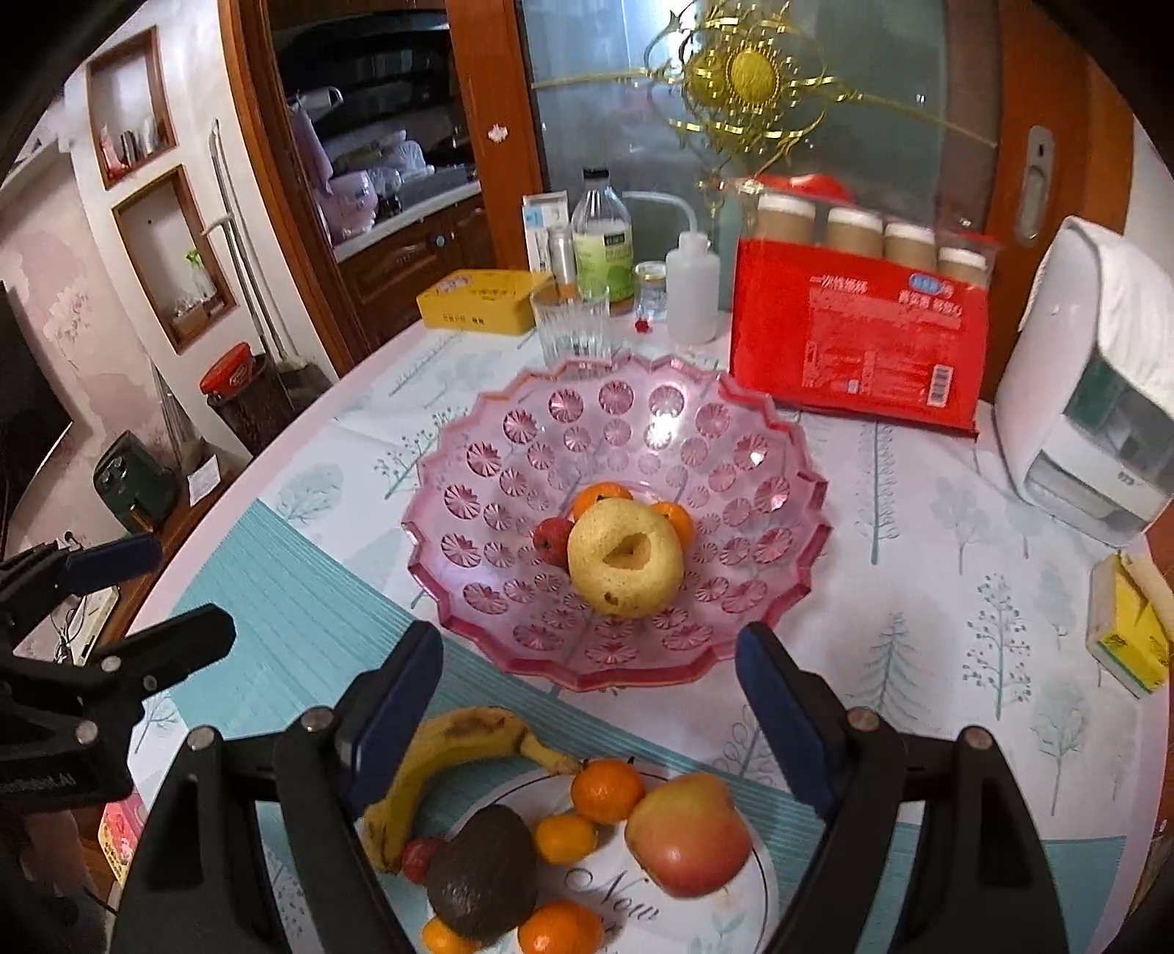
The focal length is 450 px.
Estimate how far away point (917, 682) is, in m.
0.232
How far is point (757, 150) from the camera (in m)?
0.381
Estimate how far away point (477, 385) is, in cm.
48.0
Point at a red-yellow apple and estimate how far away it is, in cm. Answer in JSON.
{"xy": [690, 836], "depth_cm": 15.7}
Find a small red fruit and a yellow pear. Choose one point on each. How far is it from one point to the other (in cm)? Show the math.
Small red fruit: at (549, 542), depth ≈ 30.3 cm
Yellow pear: at (624, 558), depth ≈ 25.3 cm
Difference in the image plane ≈ 4.7 cm
Depth difference = 30.3 - 25.3 = 5.0 cm
Distance = √(difference in the image plane² + depth difference²) = √(4.7² + 5.0²) = 6.9 cm
